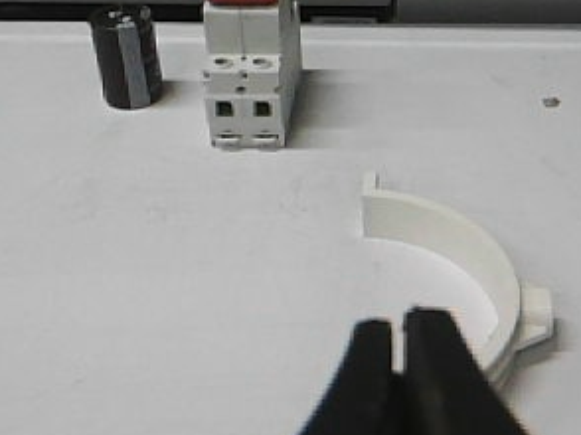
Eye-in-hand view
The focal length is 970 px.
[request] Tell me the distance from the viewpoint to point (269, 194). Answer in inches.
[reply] approximately 17.1 in
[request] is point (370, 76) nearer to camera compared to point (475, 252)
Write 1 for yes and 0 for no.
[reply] 0
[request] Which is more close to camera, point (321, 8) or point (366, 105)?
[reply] point (366, 105)
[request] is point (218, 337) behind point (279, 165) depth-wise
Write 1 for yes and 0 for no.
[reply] 0
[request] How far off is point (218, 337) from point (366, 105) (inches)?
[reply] approximately 6.7 in
